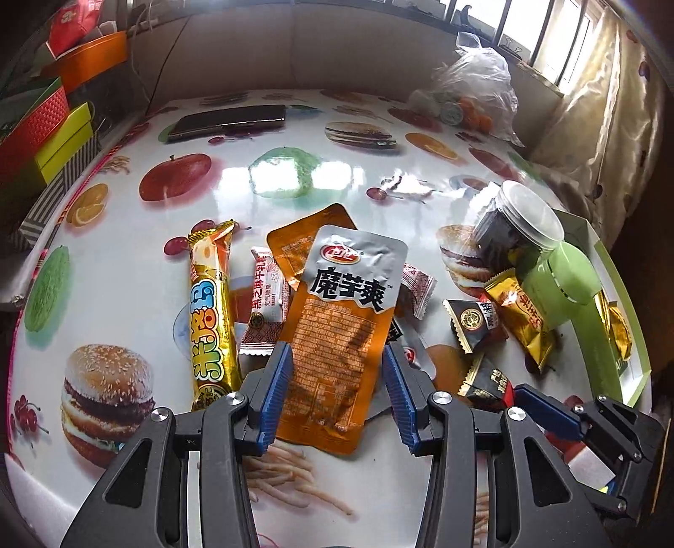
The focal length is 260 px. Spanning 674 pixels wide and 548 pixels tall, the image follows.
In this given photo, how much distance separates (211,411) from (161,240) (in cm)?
15.5

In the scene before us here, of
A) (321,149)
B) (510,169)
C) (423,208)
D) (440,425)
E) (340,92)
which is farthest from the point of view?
(340,92)

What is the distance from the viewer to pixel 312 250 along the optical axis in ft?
0.46

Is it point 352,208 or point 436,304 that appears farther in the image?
point 352,208

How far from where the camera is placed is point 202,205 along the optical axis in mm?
190

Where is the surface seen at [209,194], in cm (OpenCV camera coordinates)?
(-11.0, -7.8, 19.9)

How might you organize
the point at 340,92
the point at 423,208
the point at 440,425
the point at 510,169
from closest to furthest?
the point at 440,425 → the point at 423,208 → the point at 510,169 → the point at 340,92

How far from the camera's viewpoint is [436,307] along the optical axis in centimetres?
16.5

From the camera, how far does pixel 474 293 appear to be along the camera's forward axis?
176 millimetres

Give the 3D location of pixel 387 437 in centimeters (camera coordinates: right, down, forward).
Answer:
(2.8, 8.2, 11.9)

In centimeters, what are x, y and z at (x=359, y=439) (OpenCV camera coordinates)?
(1.3, 8.0, 11.7)

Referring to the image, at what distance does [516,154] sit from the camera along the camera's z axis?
1.253ft

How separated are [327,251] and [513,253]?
152mm

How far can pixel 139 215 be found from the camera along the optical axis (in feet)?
0.58

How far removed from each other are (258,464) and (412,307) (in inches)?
4.95

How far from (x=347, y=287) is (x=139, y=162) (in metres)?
0.30

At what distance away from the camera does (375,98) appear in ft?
1.33

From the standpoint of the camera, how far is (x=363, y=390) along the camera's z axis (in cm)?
11.8

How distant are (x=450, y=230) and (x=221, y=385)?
20.9 cm

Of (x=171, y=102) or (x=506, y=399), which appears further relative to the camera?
(x=171, y=102)

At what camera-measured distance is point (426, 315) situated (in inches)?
6.31

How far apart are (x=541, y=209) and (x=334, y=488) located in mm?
246

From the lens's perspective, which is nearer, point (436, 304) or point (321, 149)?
point (436, 304)
